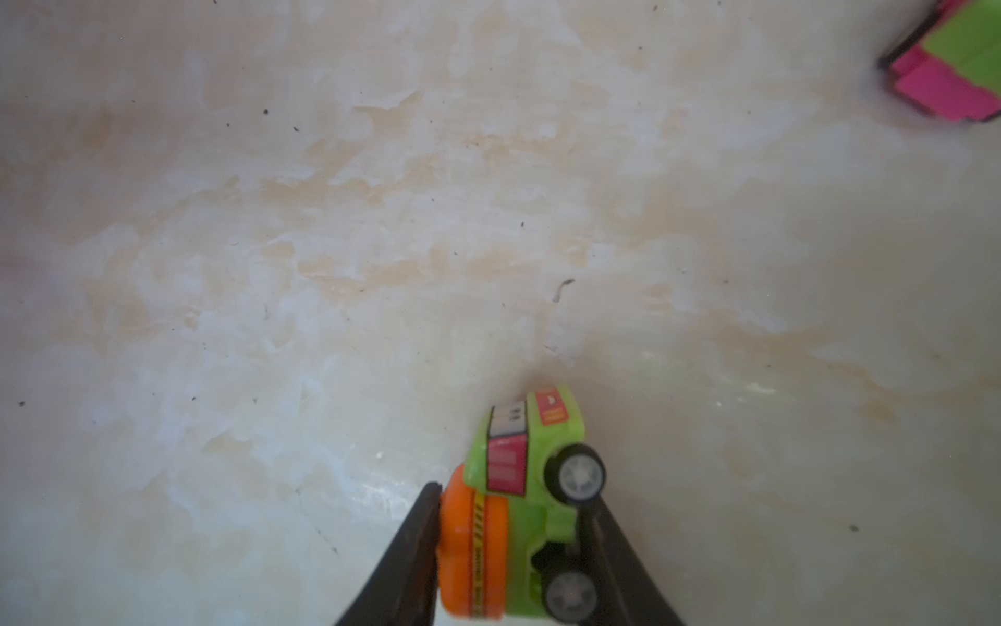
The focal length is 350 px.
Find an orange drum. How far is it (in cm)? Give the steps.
Location: (474, 514)
Endpoints: (440, 540), (507, 543)
Apparent span = sqrt((507 - 440)**2 + (543 - 540)**2) = 67 px
Actual span ~ 1.5 cm
Depth = focal length * actual span / apparent span = 350 * 1.5 / 67 = 7.8 cm
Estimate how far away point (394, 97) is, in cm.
13.1
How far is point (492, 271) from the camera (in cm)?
11.8
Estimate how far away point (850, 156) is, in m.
0.10
